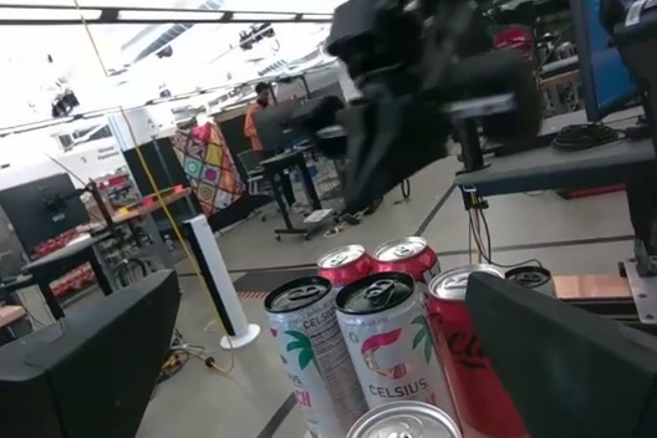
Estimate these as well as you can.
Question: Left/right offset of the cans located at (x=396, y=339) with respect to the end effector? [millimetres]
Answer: To be in line with the cans located at (x=396, y=339), the fingertips should slide 54 millimetres right.

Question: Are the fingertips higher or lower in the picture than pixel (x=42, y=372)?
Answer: The fingertips are higher in the picture.

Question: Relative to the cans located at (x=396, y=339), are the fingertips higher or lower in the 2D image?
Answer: In the 2D image, the fingertips appear higher than the cans located at (x=396, y=339).

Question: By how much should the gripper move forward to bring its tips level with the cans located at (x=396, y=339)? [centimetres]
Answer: Depth-wise, along the approach, the cans located at (x=396, y=339) lies in front of the fingers by 10.2 centimetres.

